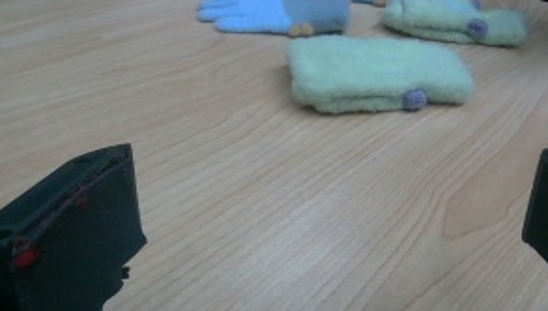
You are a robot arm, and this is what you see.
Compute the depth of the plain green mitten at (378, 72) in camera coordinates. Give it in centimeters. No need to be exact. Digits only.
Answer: 24
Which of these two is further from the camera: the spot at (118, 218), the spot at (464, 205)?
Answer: spot at (464, 205)
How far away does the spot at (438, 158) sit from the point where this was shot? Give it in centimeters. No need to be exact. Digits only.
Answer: 20
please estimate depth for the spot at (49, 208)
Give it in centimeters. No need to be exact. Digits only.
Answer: 6
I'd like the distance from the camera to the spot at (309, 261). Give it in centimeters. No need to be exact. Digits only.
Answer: 15
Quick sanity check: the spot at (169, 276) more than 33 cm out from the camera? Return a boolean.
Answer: False
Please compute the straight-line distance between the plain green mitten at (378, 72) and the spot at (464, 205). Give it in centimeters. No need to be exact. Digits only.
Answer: 9
